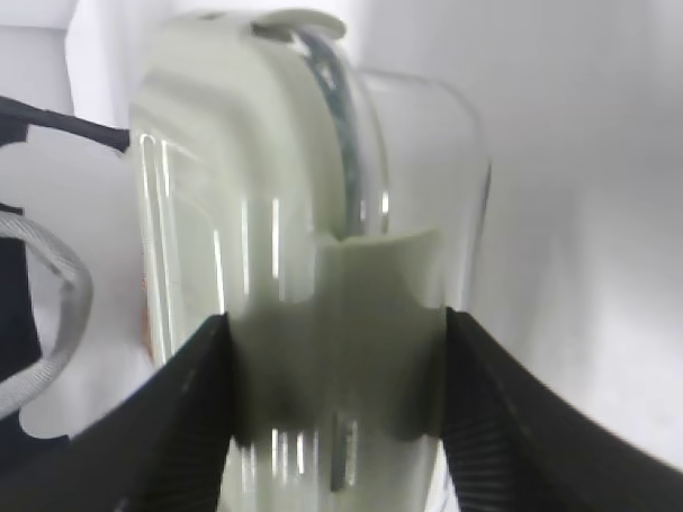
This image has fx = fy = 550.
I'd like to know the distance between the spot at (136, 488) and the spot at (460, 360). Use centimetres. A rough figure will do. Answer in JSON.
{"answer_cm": 6}
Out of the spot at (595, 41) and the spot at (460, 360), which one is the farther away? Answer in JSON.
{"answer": "spot at (595, 41)"}
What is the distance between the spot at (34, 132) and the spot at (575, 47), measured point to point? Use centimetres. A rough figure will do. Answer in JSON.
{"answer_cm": 29}
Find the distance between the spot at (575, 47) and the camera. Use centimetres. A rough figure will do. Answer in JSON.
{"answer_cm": 14}
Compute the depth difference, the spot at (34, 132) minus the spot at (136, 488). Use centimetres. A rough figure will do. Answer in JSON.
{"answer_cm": 25}
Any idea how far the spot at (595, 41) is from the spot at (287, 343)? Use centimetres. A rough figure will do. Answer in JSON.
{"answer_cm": 11}
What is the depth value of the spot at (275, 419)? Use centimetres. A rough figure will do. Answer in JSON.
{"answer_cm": 10}
